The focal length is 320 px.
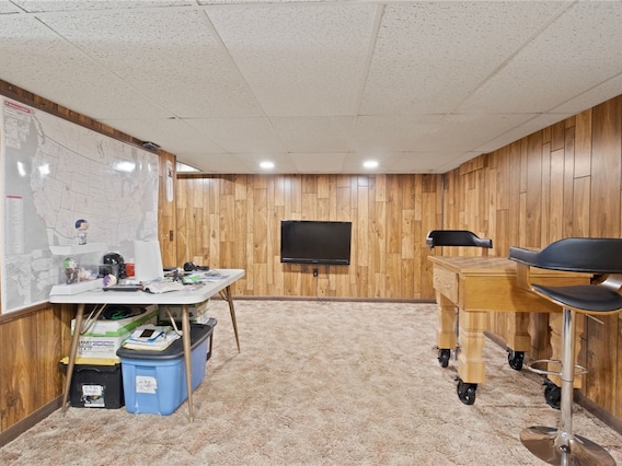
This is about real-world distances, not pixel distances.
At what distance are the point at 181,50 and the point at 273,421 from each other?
84.9 inches

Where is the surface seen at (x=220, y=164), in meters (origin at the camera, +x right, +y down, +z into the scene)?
(-1.23, -0.93, 4.34)

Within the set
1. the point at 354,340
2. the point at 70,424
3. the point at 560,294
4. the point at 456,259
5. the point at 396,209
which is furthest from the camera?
the point at 396,209

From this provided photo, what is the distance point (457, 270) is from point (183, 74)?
82.1 inches

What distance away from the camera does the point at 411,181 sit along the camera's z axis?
5105mm

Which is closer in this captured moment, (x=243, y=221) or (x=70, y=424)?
(x=70, y=424)

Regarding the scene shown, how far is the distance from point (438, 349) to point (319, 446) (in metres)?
1.58

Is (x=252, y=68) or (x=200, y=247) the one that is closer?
(x=252, y=68)

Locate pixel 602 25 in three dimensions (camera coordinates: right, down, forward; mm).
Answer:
(1189, -845, 1304)

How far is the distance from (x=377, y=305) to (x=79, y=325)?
3859 mm

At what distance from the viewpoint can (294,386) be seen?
2.47m

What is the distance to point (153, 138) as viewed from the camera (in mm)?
2990

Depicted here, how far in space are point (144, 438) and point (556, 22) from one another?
9.49 feet

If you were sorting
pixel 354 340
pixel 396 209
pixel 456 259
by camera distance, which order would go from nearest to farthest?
pixel 456 259 → pixel 354 340 → pixel 396 209

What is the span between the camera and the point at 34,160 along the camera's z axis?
77.3 inches

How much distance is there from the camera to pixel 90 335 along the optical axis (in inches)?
84.5

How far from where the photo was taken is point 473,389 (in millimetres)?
2213

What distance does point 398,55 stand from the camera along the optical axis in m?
1.53

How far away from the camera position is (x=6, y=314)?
1.79 metres

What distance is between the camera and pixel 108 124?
2582 mm

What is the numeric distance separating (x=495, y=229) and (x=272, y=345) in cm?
270

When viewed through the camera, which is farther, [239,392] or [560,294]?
[239,392]

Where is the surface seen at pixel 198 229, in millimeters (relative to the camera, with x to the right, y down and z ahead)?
(-1866, -63, 5272)
